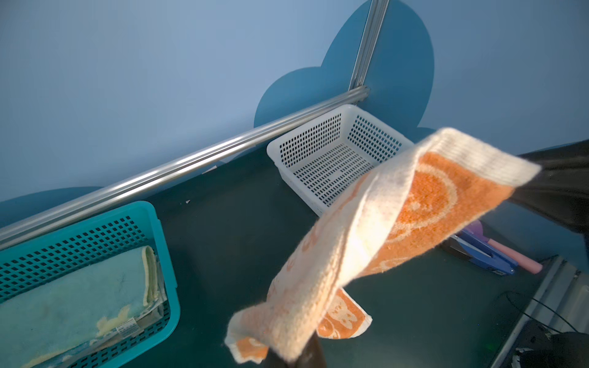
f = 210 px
Please compute the straight-line distance between point (409,125) and point (226,24). [cm] -> 55.9 cm.
What's the depth to point (226,24) in cm? -> 40.5 cm.
What's the depth to point (400,88) in cm? -> 61.4 cm.
Report the depth value at point (206,80). [cm] -> 45.3 cm.
If I'm looking through this camera, how far away is point (179,336) in cm? -> 37.7 cm.
